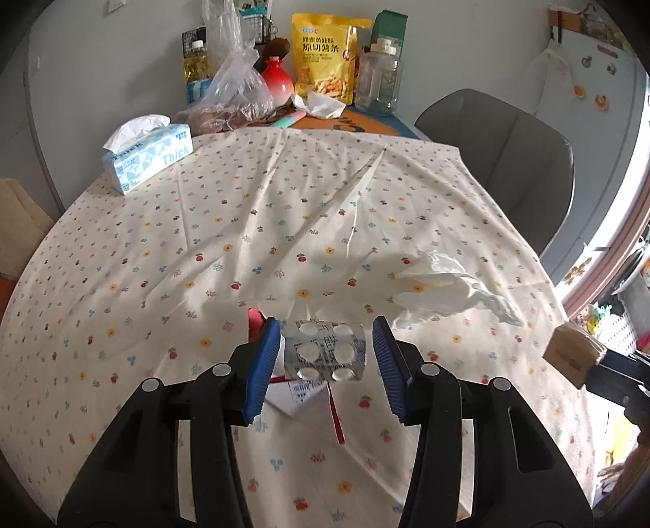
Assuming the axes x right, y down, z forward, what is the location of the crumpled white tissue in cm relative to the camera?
(7.8, 2.0, 14.5)

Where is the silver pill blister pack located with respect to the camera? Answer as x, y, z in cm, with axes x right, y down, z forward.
(0.0, 4.2, 10.7)

